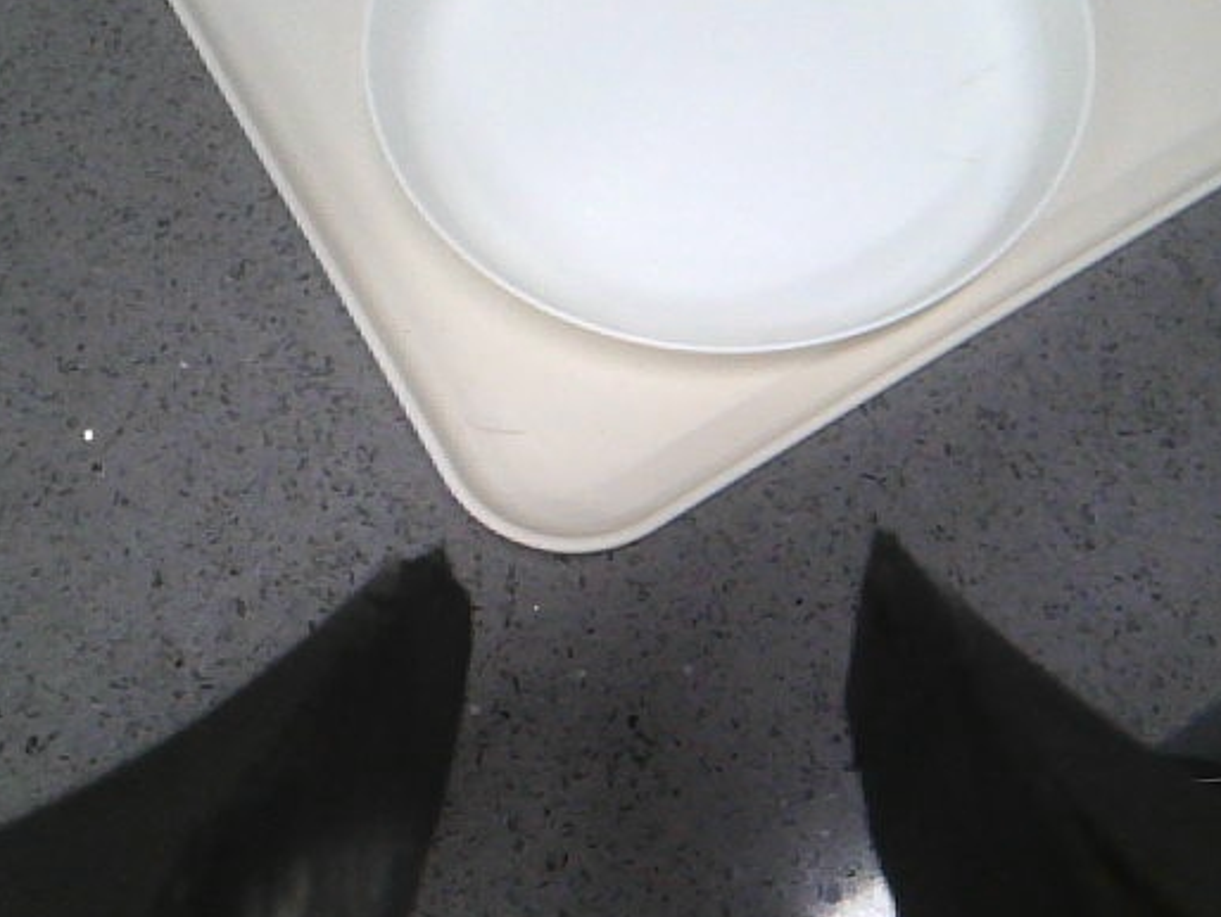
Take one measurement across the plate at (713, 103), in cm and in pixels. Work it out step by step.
Real size ≈ 17.8 cm
Edge pixels: (371, 105), (1086, 105)
Size in pixels = 1086 − 371 = 715 px
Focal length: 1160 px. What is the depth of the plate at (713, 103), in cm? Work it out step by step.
Depth = focal length × real size / size in pixels = 1160 × 17.8 / 715 = 28.9 cm
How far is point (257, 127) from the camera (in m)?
0.302
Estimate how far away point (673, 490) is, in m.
0.271
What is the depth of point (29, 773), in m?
0.250
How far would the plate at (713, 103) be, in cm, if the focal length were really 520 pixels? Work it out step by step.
Depth = focal length × real size / size in pixels = 520 × 17.8 / 715 = 12.9 cm
